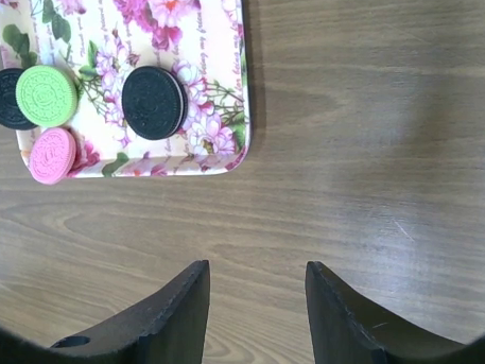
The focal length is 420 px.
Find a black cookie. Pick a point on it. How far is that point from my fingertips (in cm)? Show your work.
Where the fingertips would meet: at (254, 254), depth ≈ 14.9 cm
Black cookie: at (153, 96), depth ≈ 25.8 cm
Forward = object depth - fingertip depth = 25.8 - 14.9 = 10.9 cm
Right of the fingertips ≈ -6.4 cm
Down from the fingertips ≈ -8.6 cm
Total distance = sqrt(forward^2 + right^2 + down^2) = sqrt(10.9^2 + (-6.4)^2 + (-8.6)^2) = 15.3 cm
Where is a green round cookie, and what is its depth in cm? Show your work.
Position in the image: (45, 92)
Opposite edges: (46, 66), (46, 126)
Apparent size = 126 - 66 = 60 px
Physical size ≈ 4.3 cm
Distance = focal length * physical size / apparent size = 420 * 4.3 / 60 = 30.1 cm
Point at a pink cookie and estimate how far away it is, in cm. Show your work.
Position in the image: (52, 157)
Opposite edges: (40, 181), (65, 131)
Apparent size = sqrt((65 - 40)^2 + (181 - 131)^2) = 56 px
Physical size ≈ 4.3 cm
Distance = focal length * physical size / apparent size = 420 * 4.3 / 56 = 32.2 cm
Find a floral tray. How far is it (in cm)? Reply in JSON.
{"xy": [97, 14], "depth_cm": 28.0}
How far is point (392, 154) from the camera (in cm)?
21.5
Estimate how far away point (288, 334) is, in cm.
27.0
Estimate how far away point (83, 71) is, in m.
0.298
